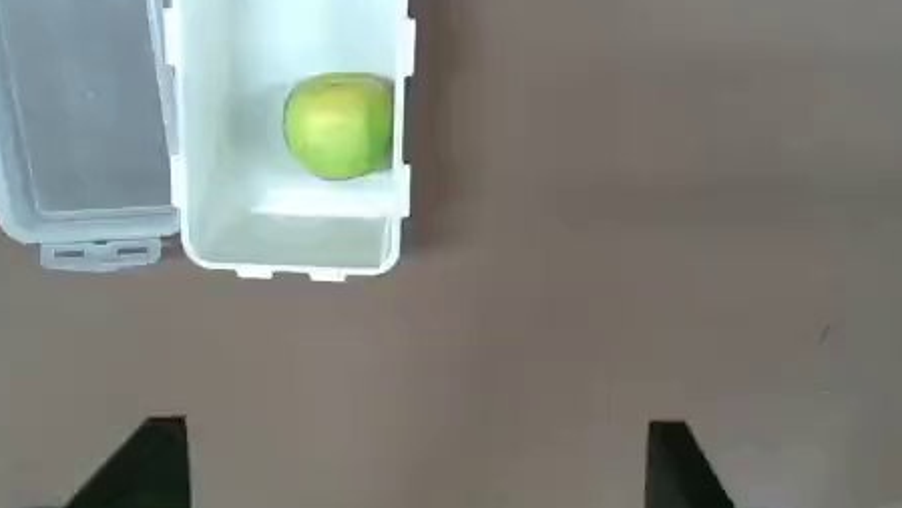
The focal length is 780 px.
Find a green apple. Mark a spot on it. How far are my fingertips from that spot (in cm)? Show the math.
Where the fingertips would meet: at (422, 432), depth ~ 15.6 cm
Green apple: at (338, 127), depth ~ 51.1 cm
Forward = object depth - fingertip depth = 51.1 - 15.6 = 35.5 cm
Right of the fingertips ~ -7.3 cm
Down from the fingertips ~ -8.5 cm
Total distance = sqrt(forward**2 + right**2 + down**2) = sqrt(35.5**2 + (-7.3)**2 + (-8.5)**2) = 37.2 cm
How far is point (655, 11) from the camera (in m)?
0.599
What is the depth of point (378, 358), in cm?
66.7
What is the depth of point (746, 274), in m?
0.652
